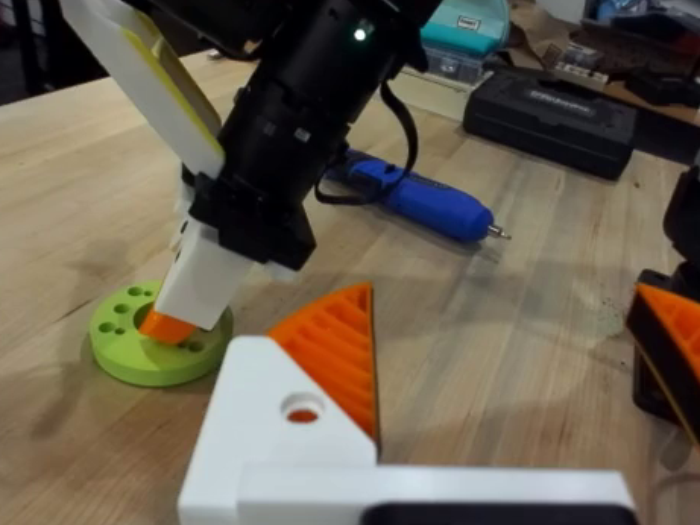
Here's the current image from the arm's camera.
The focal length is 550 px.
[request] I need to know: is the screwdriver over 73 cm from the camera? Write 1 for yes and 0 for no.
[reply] 0
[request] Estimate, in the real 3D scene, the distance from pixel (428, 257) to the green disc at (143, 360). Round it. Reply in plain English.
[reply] Best guess: 27 cm.
